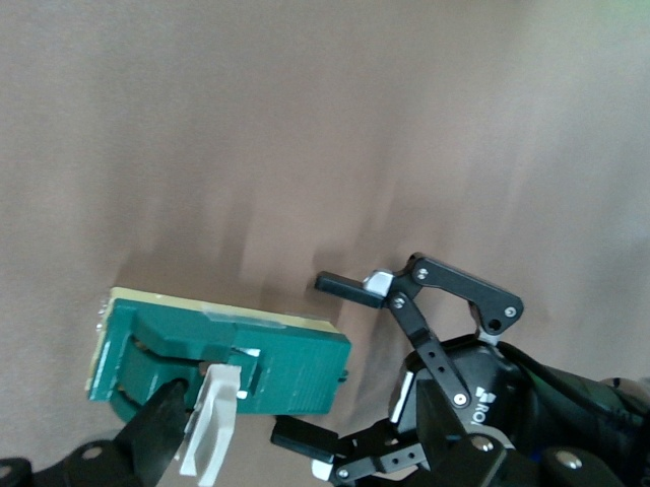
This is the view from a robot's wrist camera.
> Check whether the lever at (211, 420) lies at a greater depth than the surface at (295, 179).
no
